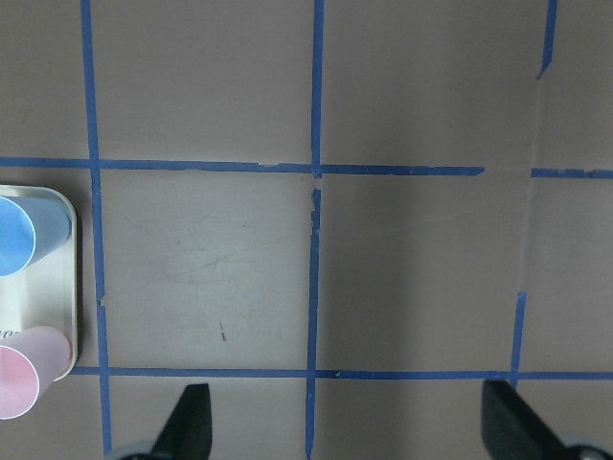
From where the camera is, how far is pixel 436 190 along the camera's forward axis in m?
0.491

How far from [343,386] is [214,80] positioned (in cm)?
37.4

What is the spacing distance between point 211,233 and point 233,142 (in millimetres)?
103

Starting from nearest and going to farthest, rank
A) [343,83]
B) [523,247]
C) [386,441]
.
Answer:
[343,83], [523,247], [386,441]

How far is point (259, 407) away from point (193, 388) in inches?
16.43

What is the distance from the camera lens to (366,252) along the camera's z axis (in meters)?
0.500

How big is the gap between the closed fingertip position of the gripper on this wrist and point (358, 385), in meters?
0.387

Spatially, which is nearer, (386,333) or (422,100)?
(422,100)

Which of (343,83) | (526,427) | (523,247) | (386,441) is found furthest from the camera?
(386,441)

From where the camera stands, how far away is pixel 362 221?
0.495 m

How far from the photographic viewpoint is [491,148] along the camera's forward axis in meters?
0.485

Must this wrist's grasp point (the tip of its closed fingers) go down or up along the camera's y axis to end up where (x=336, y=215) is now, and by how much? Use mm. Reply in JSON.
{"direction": "up", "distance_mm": 76}

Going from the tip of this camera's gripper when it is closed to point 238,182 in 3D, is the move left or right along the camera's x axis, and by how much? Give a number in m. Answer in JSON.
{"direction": "left", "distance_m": 0.089}

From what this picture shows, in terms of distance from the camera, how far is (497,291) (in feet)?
1.672

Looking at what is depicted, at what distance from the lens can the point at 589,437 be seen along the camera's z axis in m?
0.540

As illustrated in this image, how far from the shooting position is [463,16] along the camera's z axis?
46.4 centimetres

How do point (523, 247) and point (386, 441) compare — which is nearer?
point (523, 247)

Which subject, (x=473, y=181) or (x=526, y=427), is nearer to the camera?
(x=526, y=427)

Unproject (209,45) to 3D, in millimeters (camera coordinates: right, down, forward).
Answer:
(-104, -194, 463)

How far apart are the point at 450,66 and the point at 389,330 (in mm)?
298

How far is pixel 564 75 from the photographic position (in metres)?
0.474

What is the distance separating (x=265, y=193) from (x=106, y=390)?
11.72 inches

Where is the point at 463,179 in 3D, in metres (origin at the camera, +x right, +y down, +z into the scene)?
(0.169, -0.057, 0.489)

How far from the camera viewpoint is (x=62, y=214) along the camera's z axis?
469 mm

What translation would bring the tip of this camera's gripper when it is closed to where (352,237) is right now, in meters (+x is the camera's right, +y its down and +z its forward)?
(0.036, -0.051, 0.337)

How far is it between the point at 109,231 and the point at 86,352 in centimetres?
14.5

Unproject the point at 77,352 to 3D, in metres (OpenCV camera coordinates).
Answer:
(-0.263, 0.136, 0.502)
